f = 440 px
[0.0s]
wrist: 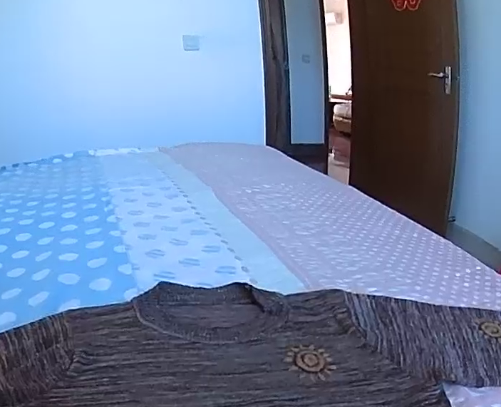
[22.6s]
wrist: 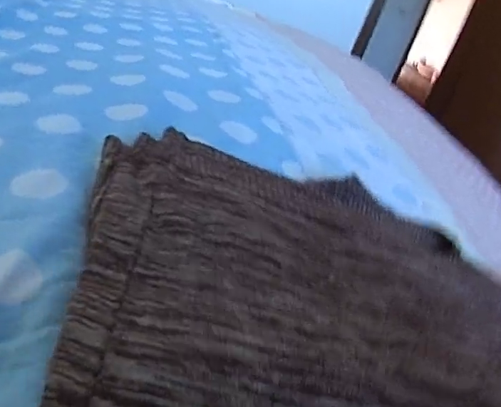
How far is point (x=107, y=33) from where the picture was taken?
0.49 metres
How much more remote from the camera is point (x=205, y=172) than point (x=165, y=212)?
0.05 metres
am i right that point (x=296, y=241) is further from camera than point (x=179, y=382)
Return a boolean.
true
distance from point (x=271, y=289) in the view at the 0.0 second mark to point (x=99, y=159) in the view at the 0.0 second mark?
0.98 metres
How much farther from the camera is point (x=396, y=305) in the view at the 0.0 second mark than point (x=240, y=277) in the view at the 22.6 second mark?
0.34 metres
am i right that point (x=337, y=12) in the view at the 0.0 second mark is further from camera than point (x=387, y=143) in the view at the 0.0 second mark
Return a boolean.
true
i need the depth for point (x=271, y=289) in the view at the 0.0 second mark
0.58 metres
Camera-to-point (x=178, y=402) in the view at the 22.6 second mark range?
0.13 metres
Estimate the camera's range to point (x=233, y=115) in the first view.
2.58 metres
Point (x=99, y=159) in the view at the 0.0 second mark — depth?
1.36 metres
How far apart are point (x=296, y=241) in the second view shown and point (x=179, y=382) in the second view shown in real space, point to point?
0.12 metres
